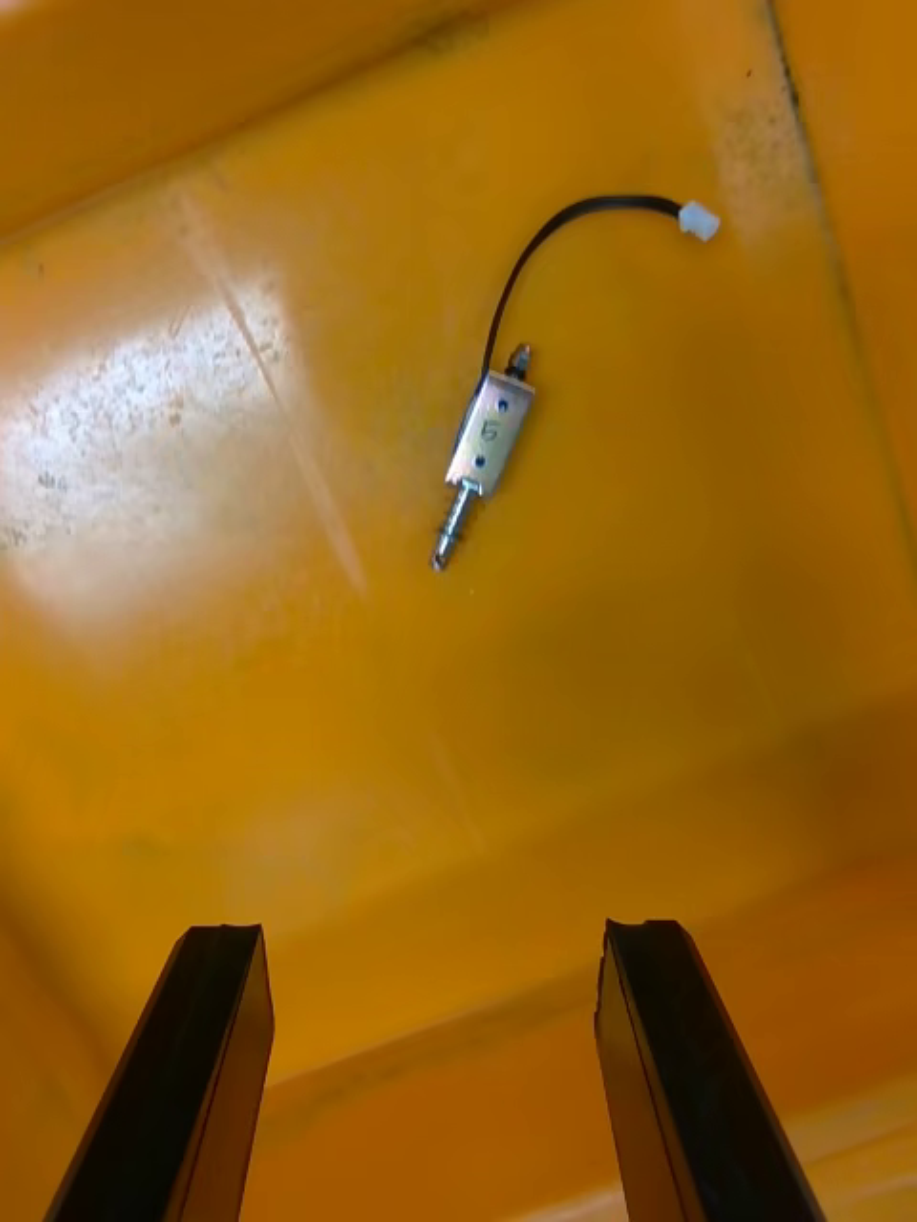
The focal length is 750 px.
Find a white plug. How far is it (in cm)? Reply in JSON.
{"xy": [696, 218], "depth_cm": 17.9}
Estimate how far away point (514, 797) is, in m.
0.231
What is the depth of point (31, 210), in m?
0.185
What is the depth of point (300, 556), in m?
0.212
